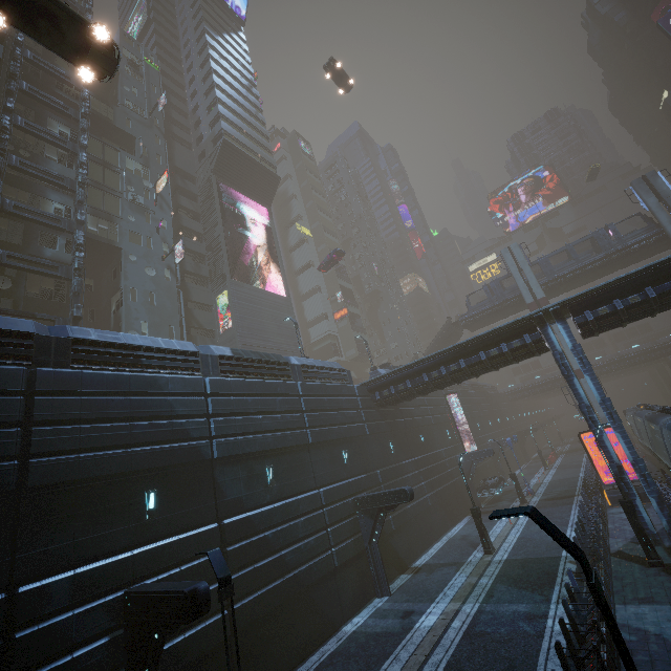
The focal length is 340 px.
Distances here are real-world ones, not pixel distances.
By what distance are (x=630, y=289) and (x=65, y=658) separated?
2592cm

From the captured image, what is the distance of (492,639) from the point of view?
38.8 ft

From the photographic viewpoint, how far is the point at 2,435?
9.41 meters

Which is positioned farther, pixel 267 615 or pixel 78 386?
pixel 267 615

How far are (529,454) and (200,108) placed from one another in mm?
76094

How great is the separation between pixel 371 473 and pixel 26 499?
17.2 metres

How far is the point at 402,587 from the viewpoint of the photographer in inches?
720

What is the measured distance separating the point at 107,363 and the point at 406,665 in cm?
1528

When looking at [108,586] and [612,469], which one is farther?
[612,469]

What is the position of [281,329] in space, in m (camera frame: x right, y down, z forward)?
(-6.18, -0.66, 38.41)

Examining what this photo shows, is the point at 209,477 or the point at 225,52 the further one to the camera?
the point at 225,52

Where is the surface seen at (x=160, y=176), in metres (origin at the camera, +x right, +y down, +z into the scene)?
(-17.48, -15.90, 33.59)

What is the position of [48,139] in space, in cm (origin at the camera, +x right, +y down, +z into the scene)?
(-2195, -1497, 2569)

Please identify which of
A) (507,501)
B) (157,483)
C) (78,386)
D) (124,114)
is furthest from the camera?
(124,114)

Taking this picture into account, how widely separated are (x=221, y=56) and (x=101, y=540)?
61317 millimetres

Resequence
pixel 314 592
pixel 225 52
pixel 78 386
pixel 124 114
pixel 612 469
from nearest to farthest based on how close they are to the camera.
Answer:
pixel 78 386
pixel 314 592
pixel 612 469
pixel 124 114
pixel 225 52

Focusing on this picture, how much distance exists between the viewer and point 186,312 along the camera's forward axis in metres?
32.9

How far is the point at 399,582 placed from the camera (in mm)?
19094

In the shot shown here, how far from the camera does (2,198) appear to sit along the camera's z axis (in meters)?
21.6

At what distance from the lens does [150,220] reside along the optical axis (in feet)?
106

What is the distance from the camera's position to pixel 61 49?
12.6 meters

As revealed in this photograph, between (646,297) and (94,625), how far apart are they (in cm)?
2548

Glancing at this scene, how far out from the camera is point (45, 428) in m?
10.2
